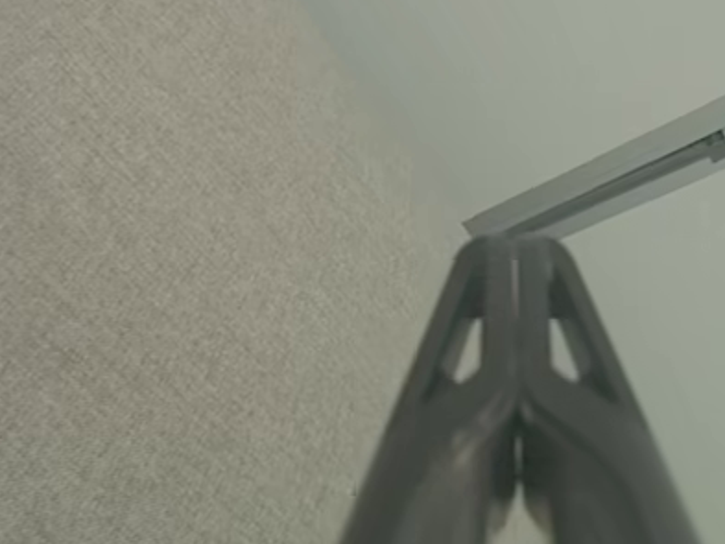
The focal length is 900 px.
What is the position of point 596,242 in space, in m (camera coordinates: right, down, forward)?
(0.225, -0.028, 0.833)

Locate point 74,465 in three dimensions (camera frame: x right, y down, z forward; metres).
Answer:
(-0.062, 0.043, 0.220)

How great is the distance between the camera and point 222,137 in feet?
1.053

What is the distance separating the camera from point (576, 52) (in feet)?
2.362

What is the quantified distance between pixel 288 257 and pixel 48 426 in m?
0.119

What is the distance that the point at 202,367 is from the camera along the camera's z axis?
265 mm

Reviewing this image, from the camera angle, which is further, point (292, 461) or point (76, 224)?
point (292, 461)

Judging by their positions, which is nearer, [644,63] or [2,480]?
[2,480]

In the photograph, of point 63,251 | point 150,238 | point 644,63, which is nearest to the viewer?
point 63,251

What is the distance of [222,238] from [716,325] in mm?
700

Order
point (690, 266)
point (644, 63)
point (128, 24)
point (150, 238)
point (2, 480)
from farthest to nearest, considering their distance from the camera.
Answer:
1. point (690, 266)
2. point (644, 63)
3. point (128, 24)
4. point (150, 238)
5. point (2, 480)

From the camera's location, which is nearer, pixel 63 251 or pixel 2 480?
pixel 2 480

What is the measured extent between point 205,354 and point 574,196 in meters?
0.600

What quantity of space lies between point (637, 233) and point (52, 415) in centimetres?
68.8

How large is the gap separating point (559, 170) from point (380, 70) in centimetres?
18.2

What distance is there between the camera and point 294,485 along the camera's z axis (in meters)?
0.275

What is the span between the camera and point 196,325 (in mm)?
269

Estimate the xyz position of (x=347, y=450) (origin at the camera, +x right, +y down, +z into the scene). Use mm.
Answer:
(-3, 57, 301)

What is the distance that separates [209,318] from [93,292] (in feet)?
0.130

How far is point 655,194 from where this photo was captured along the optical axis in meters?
0.795

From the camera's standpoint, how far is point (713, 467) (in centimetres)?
97.4

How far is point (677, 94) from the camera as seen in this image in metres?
0.727

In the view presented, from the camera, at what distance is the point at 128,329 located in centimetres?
24.9
